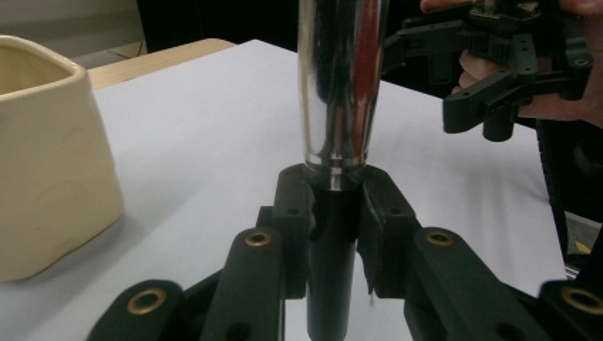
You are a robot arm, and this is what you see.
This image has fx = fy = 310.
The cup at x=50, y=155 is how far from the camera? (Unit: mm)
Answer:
152 mm
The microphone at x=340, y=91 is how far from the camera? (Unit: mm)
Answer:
67 mm
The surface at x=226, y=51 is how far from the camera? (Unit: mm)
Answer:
517 mm
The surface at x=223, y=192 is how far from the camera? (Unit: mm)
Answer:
259 mm
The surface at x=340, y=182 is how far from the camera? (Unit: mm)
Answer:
76 mm
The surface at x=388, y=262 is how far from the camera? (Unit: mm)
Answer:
67 mm
